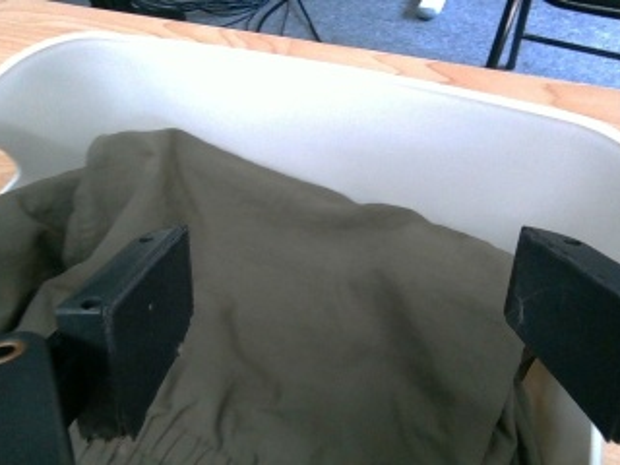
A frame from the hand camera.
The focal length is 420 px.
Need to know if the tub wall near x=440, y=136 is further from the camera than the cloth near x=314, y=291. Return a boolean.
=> False
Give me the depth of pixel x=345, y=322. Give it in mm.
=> About 186 millimeters.
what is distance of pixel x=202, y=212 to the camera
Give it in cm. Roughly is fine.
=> About 22 centimeters.
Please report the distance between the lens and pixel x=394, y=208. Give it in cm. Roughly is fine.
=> About 21 centimeters.
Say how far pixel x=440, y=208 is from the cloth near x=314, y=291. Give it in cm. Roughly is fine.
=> About 7 centimeters.
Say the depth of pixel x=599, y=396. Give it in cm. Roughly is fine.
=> About 7 centimeters.
